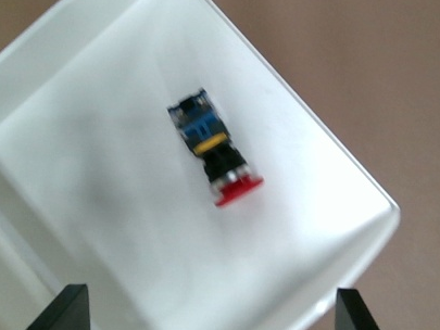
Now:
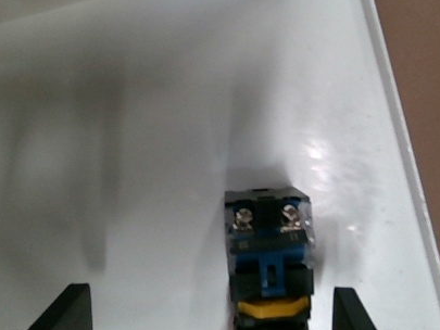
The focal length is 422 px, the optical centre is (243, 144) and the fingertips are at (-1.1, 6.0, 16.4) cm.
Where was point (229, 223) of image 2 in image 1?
[175, 120]
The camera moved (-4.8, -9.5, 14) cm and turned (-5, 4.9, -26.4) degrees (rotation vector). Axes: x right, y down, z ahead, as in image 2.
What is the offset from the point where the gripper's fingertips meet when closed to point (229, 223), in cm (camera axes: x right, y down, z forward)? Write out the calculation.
Match in image 1: (175, 120)
Lens distortion: small
Corrected for the turn = (175, 120) rotated by (5, -4.9, 26.4) degrees = (164, 46)
Parallax in y = 46 - 223 = -177 px
Pixels from centre = 46 - 144 = -98 px
Depth = (focal length * move down - pixels from centre * move ahead) / parallax = (422 * (-9.5) - (-98) * 14) / (-177) = (-4009 - (-1372)) / (-177) = -2637 / (-177) = 14.9 cm
Right of the camera = (x - centre x) * depth / focal length = (229 - 243) * 14.9 / 422 = -0.5 cm
Down from the camera = (y - centre y) * depth / focal length = (223 - 144) * 14.9 / 422 = 2.8 cm
Offset = (right, down, depth) - fingertips = (-0.5, 2.8, 14.9) - (-1.1, 6.0, 16.4) = (0.6, -3.2, -1.5) cm
Between the fingers? no
